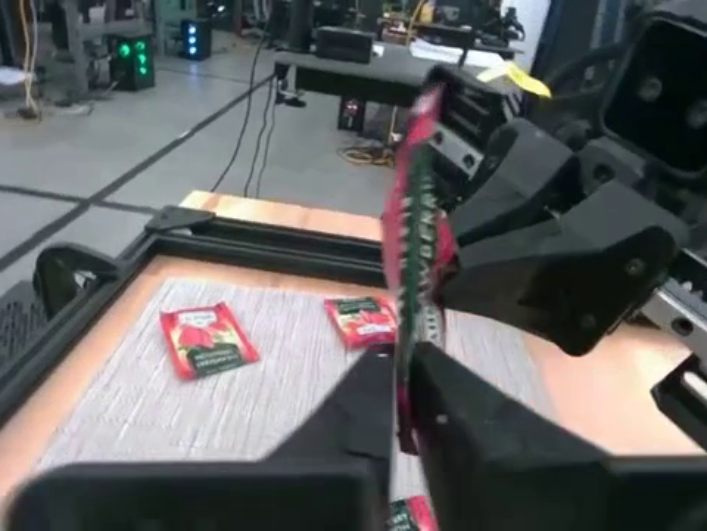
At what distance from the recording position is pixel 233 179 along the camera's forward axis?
292.0 centimetres

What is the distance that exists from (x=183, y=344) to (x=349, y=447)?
1.167ft

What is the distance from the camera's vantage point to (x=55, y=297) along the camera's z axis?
0.44m

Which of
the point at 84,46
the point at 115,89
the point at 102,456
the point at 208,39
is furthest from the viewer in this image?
the point at 208,39

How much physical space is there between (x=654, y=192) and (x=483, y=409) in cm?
14.2

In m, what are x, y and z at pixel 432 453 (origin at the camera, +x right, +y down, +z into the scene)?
(0.014, 0.034, 0.085)

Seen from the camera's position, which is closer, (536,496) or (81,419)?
(536,496)

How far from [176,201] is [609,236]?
2.63 meters

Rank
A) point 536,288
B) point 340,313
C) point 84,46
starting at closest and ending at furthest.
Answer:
point 536,288, point 340,313, point 84,46

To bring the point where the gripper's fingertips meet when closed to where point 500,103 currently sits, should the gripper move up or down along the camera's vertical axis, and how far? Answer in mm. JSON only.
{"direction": "up", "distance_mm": 89}

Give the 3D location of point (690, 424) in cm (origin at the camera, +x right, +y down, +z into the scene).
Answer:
(11.6, 5.5, 16.2)

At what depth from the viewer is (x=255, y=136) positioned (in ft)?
12.02

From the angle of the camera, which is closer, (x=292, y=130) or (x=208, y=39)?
(x=292, y=130)

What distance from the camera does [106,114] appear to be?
3637 mm

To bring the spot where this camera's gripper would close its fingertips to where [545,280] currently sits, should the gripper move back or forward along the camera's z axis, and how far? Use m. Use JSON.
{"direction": "forward", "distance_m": 0.047}

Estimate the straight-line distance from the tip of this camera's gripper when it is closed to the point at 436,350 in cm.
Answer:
1.4

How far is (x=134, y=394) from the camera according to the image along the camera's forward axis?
34.1 centimetres

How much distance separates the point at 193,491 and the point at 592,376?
0.47m

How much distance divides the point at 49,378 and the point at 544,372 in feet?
1.32

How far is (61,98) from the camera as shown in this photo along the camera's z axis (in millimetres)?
3652

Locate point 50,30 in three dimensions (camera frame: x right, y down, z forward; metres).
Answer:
(-2.293, -1.779, 3.575)

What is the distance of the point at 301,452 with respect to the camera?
5.9 cm

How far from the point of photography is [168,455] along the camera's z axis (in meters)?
0.30

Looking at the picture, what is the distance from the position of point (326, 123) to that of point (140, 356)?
4.16m

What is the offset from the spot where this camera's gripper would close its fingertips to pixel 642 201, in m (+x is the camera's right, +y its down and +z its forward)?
(0.082, -0.041, 0.042)

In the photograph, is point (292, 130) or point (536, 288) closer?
point (536, 288)

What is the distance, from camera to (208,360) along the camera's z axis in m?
0.38
